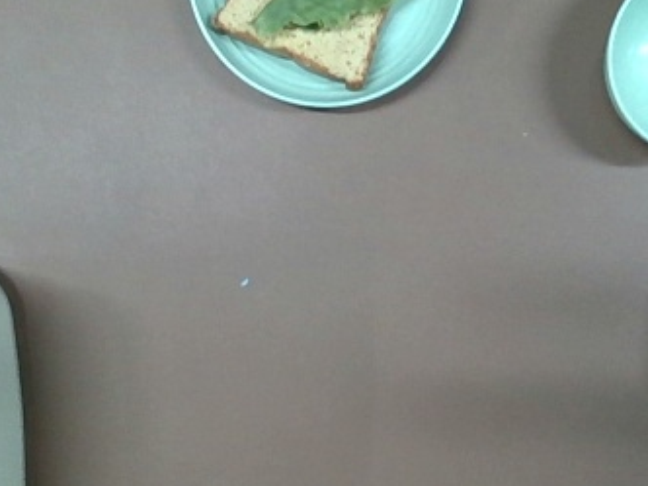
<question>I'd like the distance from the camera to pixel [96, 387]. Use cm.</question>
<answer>58.7</answer>
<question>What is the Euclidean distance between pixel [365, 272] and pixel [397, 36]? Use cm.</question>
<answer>17.4</answer>
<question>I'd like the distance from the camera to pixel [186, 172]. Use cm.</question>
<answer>57.7</answer>
